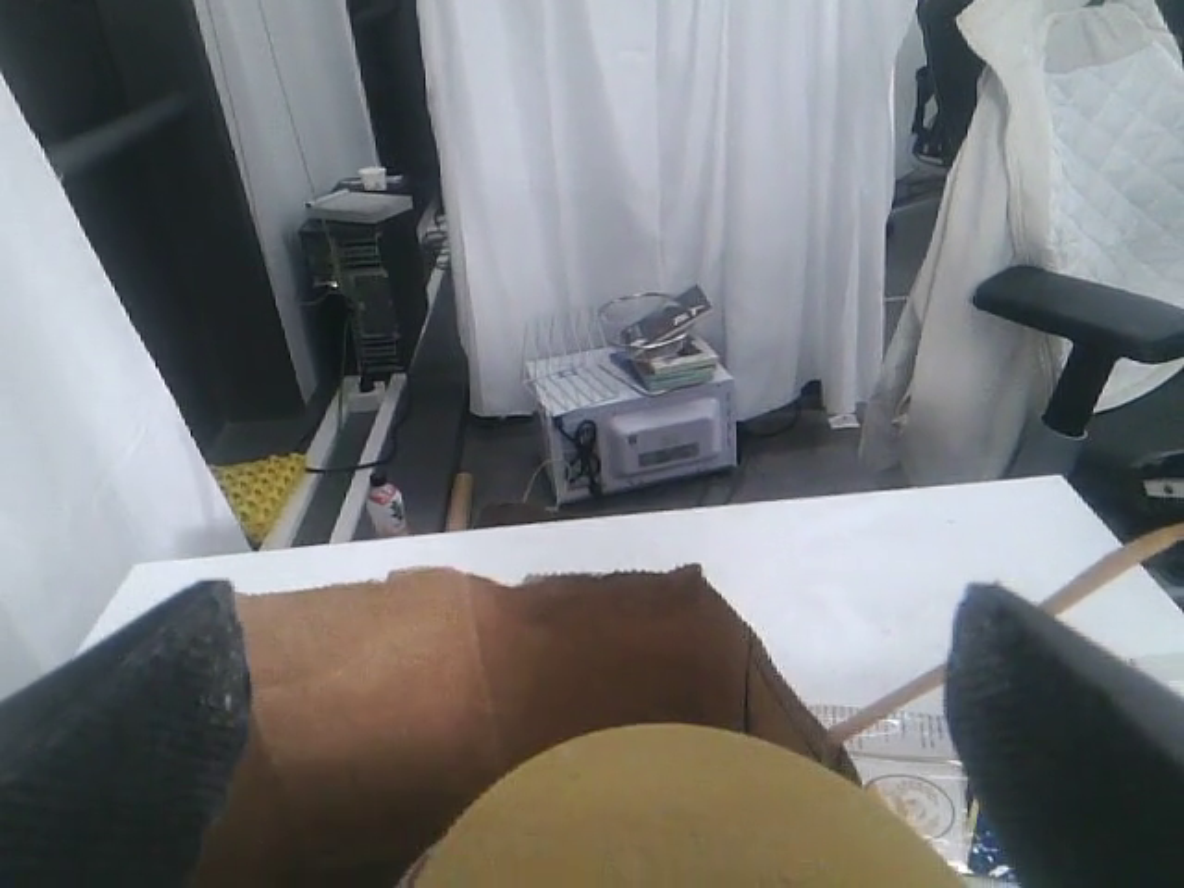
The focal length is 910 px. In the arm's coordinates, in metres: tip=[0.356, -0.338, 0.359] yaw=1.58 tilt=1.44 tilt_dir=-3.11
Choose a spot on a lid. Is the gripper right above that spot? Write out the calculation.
Lid: pixel (685, 814)
Spot straight below the gripper: (642, 842)
Offset right in the picture: about 0.007 m
Offset up in the picture: about 0.004 m
Picture right, in the arm's axes = (cos(yaw), sin(yaw)) = (cos(1.58), sin(1.58)) = (-0.009, 1.000)
Picture up, in the arm's axes = (-sin(yaw), cos(yaw)) = (-1.000, -0.009)
Move = offset right * picture right + offset up * picture up = 0.007 * (-0.009, 1.000) + 0.004 * (-1.000, -0.009) = (-0.004, 0.007) m
New position = tip + move = (0.356, -0.338) + (-0.004, 0.007) = (0.352, -0.331) m
Distance to move = sqrt((-0.004)^2 + 0.007^2) = 0.008 m
Lined up (within 0.02 m)? 0.008 < 0.02, so yes
